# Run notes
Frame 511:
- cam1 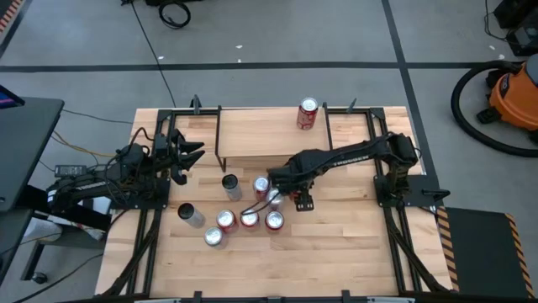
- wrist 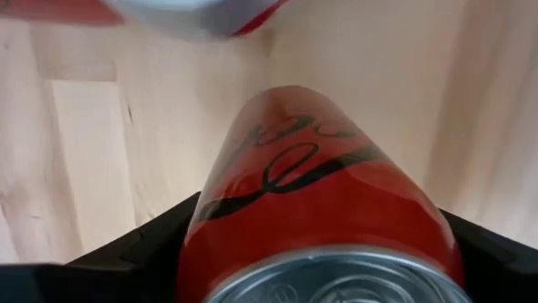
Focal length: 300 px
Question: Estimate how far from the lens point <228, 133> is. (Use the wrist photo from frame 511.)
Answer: 0.185 meters.

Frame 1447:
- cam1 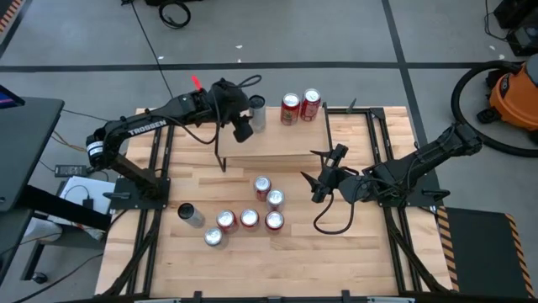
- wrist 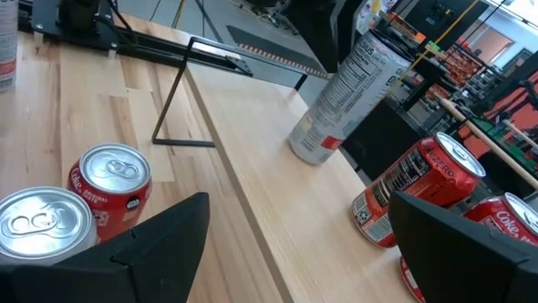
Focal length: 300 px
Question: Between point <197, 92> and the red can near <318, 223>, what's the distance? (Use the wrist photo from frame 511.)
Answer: 0.144 meters.

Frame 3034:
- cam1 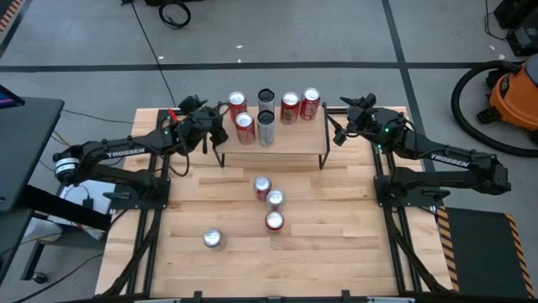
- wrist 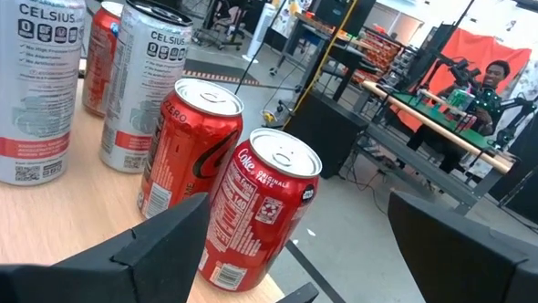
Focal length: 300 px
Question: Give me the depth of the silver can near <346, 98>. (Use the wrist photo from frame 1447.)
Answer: 0.299 meters.

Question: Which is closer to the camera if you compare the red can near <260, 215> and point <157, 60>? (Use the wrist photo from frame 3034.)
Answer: The red can near <260, 215>.

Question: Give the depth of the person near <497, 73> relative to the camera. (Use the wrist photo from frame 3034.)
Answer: 2.525 meters.

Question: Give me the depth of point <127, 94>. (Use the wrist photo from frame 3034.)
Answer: 0.249 meters.

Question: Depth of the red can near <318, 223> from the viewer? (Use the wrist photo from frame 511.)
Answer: 0.058 meters.

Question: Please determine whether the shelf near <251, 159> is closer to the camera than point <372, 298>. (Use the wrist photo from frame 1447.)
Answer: No.

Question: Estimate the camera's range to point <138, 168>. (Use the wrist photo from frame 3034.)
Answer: 0.297 meters.

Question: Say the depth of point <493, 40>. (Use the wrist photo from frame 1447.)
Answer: 4.191 meters.

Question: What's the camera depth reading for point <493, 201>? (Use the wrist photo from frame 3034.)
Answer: 3.678 meters.

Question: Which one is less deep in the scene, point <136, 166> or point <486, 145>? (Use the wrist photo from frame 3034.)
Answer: Point <136, 166>.

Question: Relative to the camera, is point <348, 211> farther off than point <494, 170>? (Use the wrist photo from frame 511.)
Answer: No.

